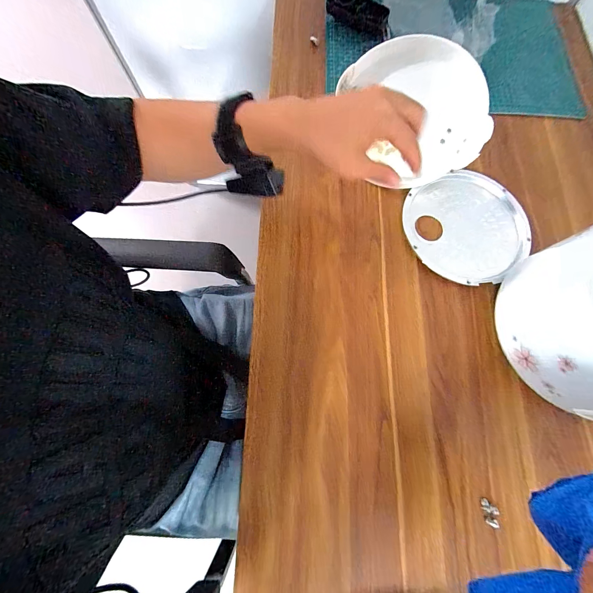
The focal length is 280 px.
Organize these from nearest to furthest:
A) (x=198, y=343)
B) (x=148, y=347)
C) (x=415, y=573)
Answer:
(x=415, y=573) → (x=148, y=347) → (x=198, y=343)

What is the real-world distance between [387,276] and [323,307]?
10.0 cm

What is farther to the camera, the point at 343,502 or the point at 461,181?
the point at 461,181

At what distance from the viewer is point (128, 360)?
0.38m

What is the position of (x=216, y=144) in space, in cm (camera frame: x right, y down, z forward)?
(-8.4, -16.0, 29.9)

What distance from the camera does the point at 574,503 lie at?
8.45 inches

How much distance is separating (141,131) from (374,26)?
479 millimetres

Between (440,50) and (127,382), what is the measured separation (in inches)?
24.45

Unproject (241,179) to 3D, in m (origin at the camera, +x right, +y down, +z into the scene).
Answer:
(-0.065, -0.139, 0.339)

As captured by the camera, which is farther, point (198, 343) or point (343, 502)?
point (198, 343)

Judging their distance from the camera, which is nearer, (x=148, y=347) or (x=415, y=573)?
(x=415, y=573)

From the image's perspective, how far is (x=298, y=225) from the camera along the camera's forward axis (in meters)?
0.41

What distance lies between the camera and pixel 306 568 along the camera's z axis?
29.2cm

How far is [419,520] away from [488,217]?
16.07 inches

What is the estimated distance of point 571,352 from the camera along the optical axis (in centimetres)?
26.9

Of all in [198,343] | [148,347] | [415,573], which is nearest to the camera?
[415,573]

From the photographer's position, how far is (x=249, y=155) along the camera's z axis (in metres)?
0.31

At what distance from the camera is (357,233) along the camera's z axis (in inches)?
15.91

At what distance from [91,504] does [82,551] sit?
0.126 feet

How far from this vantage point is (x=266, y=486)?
1.020 ft

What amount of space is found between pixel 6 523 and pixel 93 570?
0.09 metres

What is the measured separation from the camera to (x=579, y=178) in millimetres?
535

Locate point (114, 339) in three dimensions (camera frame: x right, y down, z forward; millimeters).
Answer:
(-237, 56, 370)
